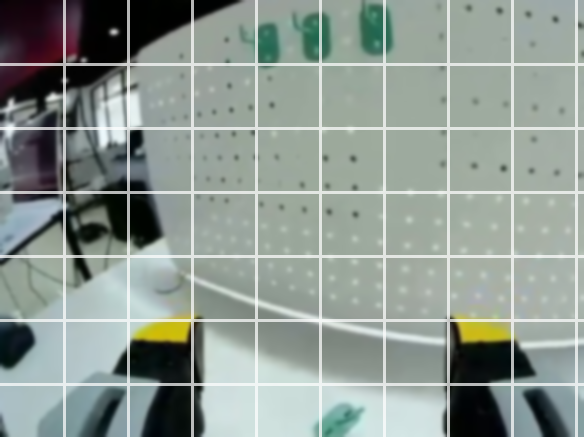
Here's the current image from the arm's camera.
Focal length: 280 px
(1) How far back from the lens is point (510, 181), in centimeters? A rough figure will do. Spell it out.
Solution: seventeen centimetres
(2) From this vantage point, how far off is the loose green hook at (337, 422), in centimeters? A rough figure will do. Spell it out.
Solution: twenty centimetres
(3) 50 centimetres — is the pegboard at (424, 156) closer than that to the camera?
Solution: yes
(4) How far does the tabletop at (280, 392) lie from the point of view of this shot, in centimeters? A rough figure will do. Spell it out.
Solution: twenty-four centimetres
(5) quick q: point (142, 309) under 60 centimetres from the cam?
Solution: yes
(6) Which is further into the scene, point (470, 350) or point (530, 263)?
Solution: point (530, 263)
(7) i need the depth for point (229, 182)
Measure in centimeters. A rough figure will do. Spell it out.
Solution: thirty-one centimetres
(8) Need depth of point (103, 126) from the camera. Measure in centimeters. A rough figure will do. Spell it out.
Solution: four hundred eighty-nine centimetres
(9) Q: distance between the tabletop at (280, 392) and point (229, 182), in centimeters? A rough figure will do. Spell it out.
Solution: twenty-three centimetres
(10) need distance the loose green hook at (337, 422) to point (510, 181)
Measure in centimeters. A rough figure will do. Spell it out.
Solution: twenty-five centimetres
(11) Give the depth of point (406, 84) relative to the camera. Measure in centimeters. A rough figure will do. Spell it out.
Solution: eighteen centimetres
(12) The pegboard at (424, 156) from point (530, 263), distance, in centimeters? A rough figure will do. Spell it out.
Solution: fourteen centimetres
